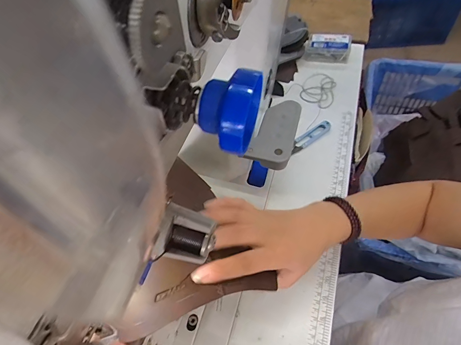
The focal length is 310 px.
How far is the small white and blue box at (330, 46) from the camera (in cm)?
67.5
